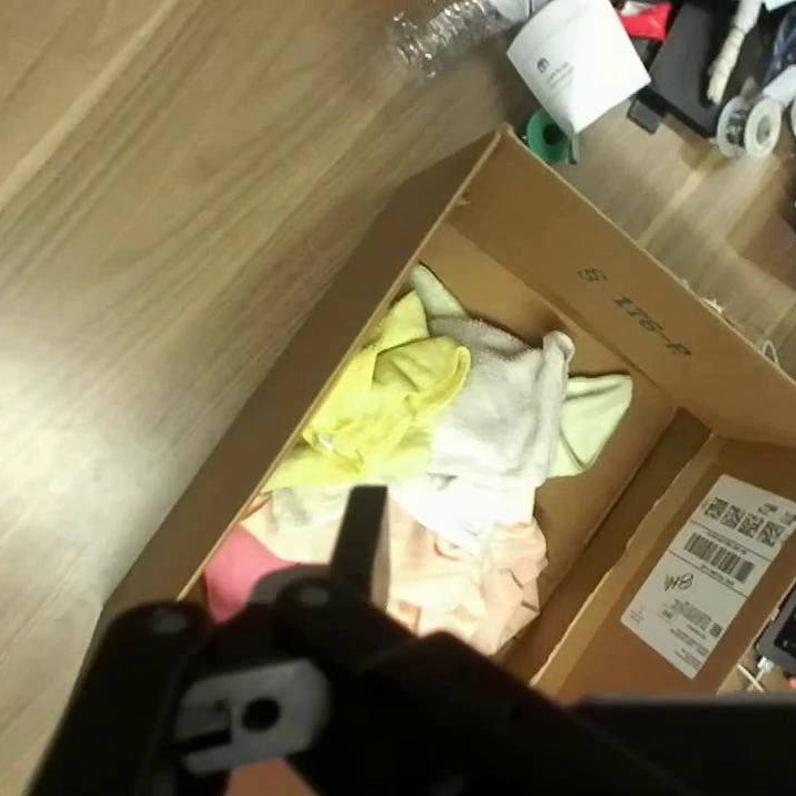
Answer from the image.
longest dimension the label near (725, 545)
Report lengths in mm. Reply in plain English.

The real-world length of the label near (725, 545) comes to approximately 151 millimetres.

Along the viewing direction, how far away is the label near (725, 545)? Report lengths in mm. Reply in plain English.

In camera coordinates, the label near (725, 545) has a depth of 635 millimetres.

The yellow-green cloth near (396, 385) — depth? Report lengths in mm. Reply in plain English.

By my estimate, the yellow-green cloth near (396, 385) is 657 millimetres from the camera.

